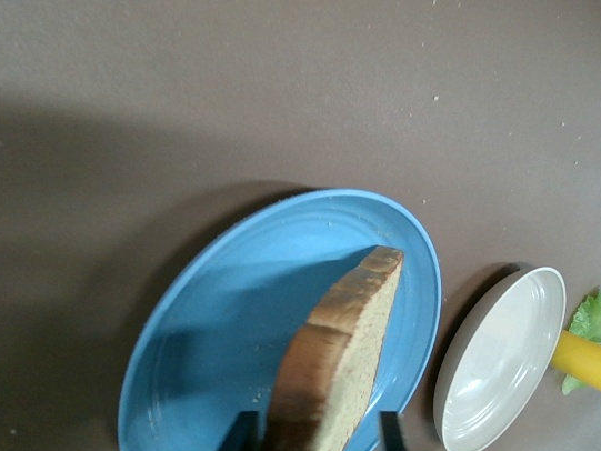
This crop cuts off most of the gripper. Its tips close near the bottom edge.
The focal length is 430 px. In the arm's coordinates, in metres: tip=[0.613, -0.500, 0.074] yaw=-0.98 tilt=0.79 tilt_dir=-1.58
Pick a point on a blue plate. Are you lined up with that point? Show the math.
Blue plate: at (219, 300)
Where the gripper would land if lowered vertically: (230, 344)
Offset right in the image ≈ -0.002 m
Offset up in the image ≈ 0.026 m
Image right, in the arm's axes = (cos(yaw), sin(yaw)) = (cos(-0.98), sin(-0.98)) = (0.557, -0.830)
Image up, in the arm's axes = (-sin(yaw), cos(yaw)) = (0.830, 0.557)
Move = offset right × image right + offset up × image up = -0.002 × (0.557, -0.830) + 0.026 × (0.830, 0.557) = (0.020, 0.016) m
New position = tip + move = (0.613, -0.500) + (0.020, 0.016) = (0.633, -0.484) m
Length of the move = √(0.020² + 0.016²) = 0.026 m
Lined up (within 0.02 m)? 0.026 ≥ 0.02, so no
